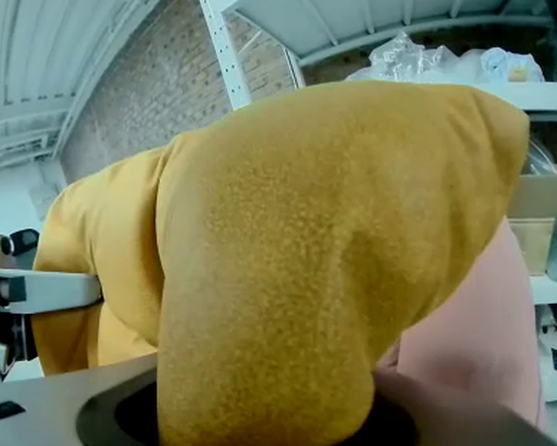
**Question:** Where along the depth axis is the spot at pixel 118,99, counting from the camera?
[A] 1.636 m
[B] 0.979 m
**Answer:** [A]

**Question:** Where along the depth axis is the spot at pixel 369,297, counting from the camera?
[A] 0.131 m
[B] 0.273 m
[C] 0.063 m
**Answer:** [C]

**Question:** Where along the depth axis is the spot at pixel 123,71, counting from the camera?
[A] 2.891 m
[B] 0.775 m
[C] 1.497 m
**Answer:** [C]

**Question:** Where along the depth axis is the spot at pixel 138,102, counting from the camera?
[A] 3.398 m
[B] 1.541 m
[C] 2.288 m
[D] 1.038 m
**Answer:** [B]

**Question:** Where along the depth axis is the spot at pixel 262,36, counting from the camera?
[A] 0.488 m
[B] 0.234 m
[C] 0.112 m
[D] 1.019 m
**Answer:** [D]

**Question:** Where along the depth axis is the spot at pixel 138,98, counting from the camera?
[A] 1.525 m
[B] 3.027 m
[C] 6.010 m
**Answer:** [A]

